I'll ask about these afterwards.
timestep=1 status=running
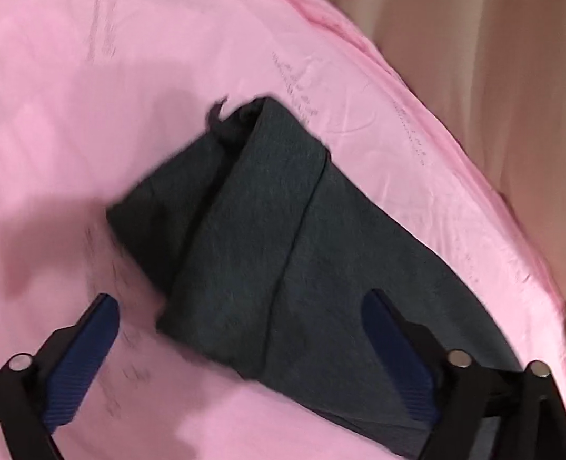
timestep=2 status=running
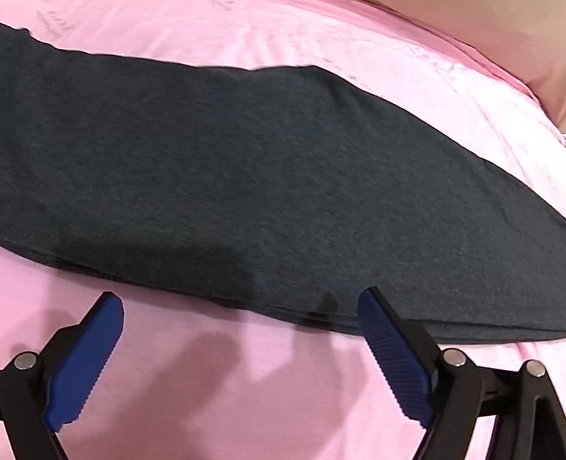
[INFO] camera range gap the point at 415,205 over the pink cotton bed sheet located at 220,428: 99 millimeters
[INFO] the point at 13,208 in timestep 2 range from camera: 125 millimeters
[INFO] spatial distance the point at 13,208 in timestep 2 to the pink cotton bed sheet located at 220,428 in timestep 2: 150 millimeters
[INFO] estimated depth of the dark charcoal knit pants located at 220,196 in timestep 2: 175 millimeters
